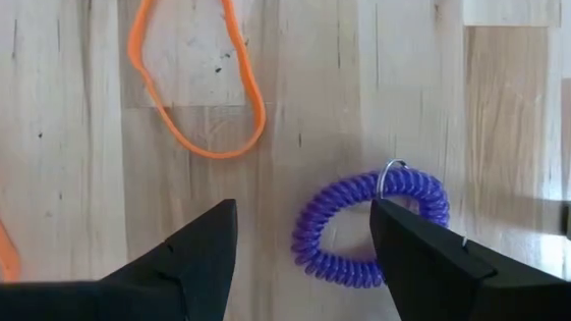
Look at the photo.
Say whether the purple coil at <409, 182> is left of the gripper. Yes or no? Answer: No
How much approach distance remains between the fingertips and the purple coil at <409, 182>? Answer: 0.013 meters
